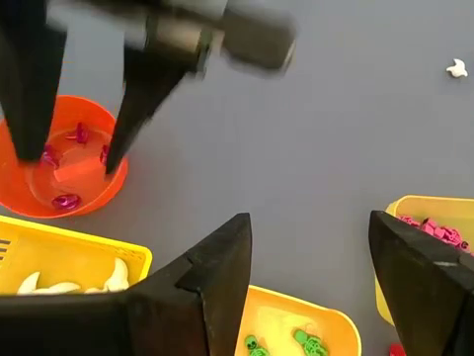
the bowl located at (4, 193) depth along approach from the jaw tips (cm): 16
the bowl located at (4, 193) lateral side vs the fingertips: left
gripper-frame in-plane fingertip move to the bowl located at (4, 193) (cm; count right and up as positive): [-25, -6]
